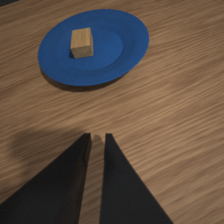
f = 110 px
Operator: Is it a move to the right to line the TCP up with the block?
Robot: No
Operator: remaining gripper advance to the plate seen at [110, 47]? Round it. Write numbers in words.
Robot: Four inches
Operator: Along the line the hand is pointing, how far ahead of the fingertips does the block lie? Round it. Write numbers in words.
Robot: Four inches
